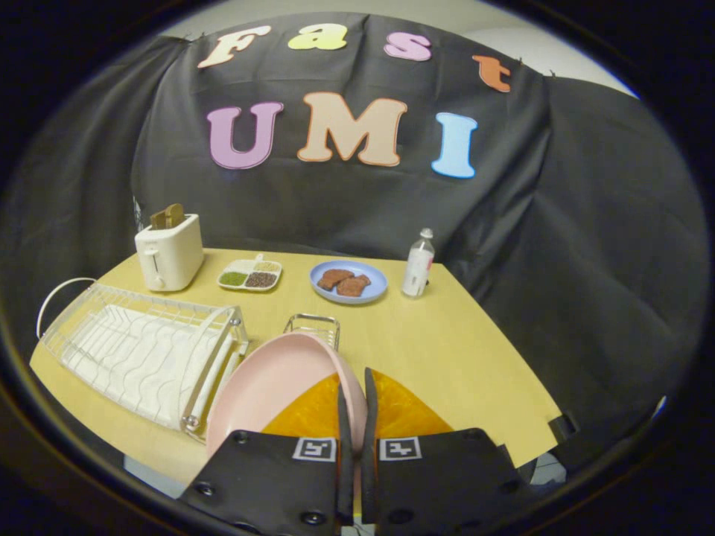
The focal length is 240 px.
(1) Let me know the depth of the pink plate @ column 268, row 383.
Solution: 19.7 centimeters
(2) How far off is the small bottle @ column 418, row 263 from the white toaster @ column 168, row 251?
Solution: 61.1 centimeters
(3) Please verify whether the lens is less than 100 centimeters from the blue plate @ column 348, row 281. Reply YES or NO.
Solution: YES
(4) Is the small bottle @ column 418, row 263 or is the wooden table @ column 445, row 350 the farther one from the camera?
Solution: the small bottle
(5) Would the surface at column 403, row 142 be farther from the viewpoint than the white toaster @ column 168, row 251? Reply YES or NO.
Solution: YES
